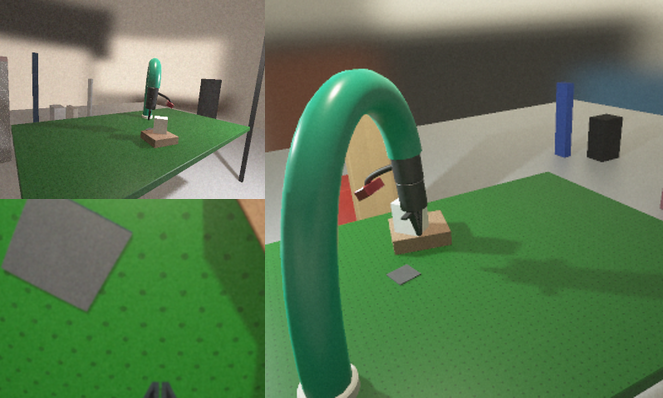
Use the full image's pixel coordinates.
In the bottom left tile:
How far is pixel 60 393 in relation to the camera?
0.252 m

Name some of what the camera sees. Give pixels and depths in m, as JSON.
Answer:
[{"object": "tile", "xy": [64, 246], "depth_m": 0.183}]

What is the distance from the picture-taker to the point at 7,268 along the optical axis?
194mm

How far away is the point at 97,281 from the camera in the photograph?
19.4cm

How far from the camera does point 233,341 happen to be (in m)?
0.213

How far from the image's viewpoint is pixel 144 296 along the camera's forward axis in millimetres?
199
